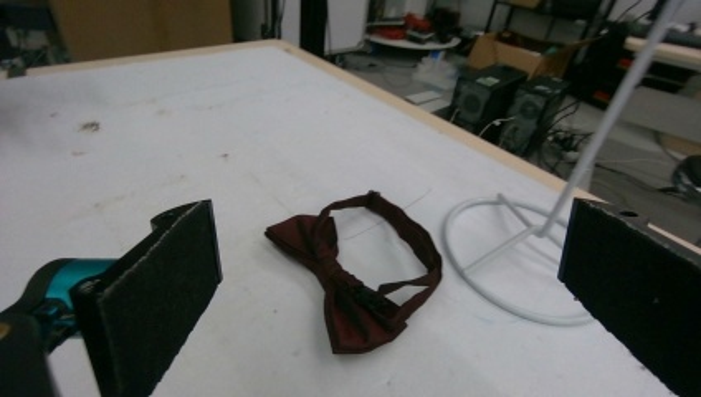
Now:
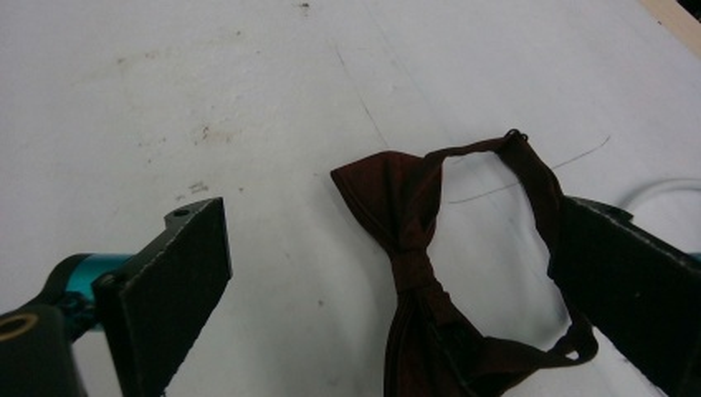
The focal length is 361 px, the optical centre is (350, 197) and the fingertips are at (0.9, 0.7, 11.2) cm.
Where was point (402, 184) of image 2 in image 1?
[311, 227]
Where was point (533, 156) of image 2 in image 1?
[385, 201]
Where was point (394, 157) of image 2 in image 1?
[303, 218]
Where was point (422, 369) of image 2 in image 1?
[350, 322]
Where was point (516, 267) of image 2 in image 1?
[395, 261]
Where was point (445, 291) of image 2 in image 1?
[351, 274]
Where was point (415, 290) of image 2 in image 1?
[332, 276]
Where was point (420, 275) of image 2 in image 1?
[334, 269]
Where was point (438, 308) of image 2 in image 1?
[349, 280]
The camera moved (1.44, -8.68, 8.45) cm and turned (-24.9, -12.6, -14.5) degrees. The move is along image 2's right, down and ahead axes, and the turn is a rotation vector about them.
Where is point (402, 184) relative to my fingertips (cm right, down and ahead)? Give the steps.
In image 1: (311, 227)
Lens distortion: small
Corrected for the turn = (311, 227) rotated by (24.9, 12.6, 14.5) degrees = (406, 65)
Shift in y = 65 - 184 = -119 px
Pixels from centre = 65 - 197 = -132 px
Depth = (focal length * move down - pixels from centre * move ahead) / shift = (361 * (-8.68) - (-132) * 8.45) / (-119) = (-3133.48 - (-1115.4)) / (-119) = -2018.08 / (-119) = 17.0 cm
Right of the camera = (x - centre x) * depth / focal length = (402 - 350) * 17.0 / 361 = 2.4 cm
Down from the camera = (y - centre y) * depth / focal length = (184 - 197) * 17.0 / 361 = -0.6 cm
From the fingertips = (right, down, depth) - fingertips = (2.4, -0.6, 17.0) - (0.9, 0.7, 11.2) = (1.5, -1.3, 5.8) cm
Between the fingers? no
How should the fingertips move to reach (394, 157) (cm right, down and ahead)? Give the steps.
In image 1: (303, 218)
Lens distortion: small
Corrected for the turn = (303, 218) rotated by (24.9, 12.6, 14.5) degrees = (400, 52)
Shift in y = 52 - 157 = -105 px
Pixels from centre = 52 - 197 = -145 px
Depth = (focal length * move down - pixels from centre * move ahead) / shift = (361 * (-8.68) - (-145) * 8.45) / (-105) = (-3133.48 - (-1225.25)) / (-105) = -1908.23 / (-105) = 18.2 cm
Right of the camera = (x - centre x) * depth / focal length = (394 - 350) * 18.2 / 361 = 2.2 cm
Down from the camera = (y - centre y) * depth / focal length = (157 - 197) * 18.2 / 361 = -2.0 cm
From the fingertips = (right, down, depth) - fingertips = (2.2, -2.0, 18.2) - (0.9, 0.7, 11.2) = (1.3, -2.7, 7.0) cm
Between the fingers? no
